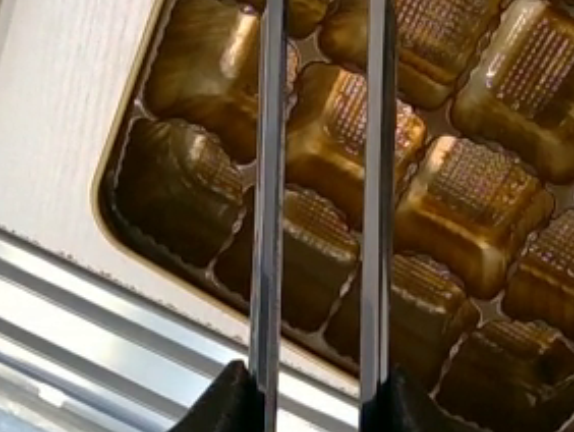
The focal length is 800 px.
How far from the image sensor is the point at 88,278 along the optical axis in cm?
35.0

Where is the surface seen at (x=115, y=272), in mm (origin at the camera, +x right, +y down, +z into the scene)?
(-73, 24, 344)

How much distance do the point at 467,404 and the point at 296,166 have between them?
9.8 cm

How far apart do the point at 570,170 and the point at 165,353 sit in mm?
195

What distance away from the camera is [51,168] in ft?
1.10

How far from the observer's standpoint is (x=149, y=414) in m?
0.36

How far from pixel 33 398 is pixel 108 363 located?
0.163 feet

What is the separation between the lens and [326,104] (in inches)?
10.39

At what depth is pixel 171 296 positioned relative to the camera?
0.34 metres

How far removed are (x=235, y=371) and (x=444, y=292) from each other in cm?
13.3

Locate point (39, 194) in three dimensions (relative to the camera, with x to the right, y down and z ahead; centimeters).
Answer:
(-10.3, -0.8, 34.2)

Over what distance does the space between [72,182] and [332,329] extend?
0.444ft

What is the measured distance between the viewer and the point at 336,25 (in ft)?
0.79

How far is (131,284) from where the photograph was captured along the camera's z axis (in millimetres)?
344

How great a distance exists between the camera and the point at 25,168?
13.39 inches

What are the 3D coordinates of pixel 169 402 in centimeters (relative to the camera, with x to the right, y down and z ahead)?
(-5.3, 8.4, 35.8)

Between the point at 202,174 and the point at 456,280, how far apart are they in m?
0.09

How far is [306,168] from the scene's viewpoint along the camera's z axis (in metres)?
0.28
